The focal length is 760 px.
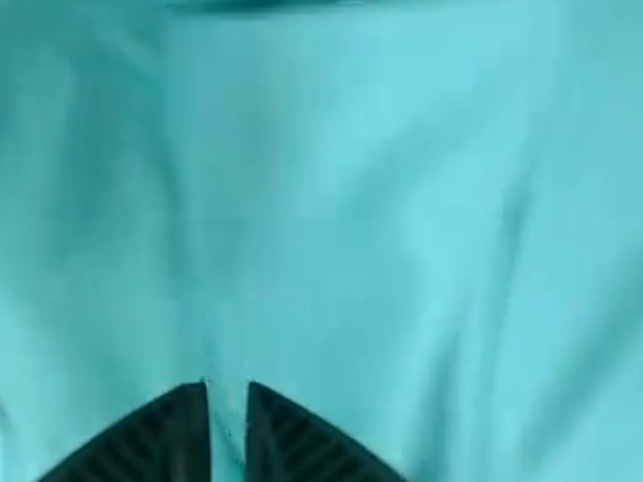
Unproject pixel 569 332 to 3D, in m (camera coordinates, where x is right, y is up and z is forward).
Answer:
(0.048, -0.018, 0.152)

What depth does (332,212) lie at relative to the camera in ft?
0.449

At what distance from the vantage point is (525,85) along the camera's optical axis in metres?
0.136

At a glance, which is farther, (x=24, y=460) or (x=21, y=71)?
(x=24, y=460)

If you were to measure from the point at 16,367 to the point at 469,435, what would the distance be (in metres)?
0.091

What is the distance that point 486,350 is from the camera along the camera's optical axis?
0.491 feet

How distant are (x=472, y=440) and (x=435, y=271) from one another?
0.037 meters

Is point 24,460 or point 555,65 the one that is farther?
point 24,460

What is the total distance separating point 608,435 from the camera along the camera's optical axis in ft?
0.557

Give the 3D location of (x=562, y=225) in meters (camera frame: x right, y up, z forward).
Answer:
(0.044, 0.003, 0.146)

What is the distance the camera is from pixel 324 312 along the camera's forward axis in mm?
140

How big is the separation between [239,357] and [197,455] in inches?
1.09

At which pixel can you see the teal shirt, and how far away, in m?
[423,208], 0.138 m

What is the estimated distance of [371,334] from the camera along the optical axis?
5.60 inches

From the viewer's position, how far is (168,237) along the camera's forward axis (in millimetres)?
140

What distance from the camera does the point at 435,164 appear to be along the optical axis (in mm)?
137

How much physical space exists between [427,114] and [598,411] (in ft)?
0.258

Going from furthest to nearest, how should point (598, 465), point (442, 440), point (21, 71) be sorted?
1. point (598, 465)
2. point (442, 440)
3. point (21, 71)
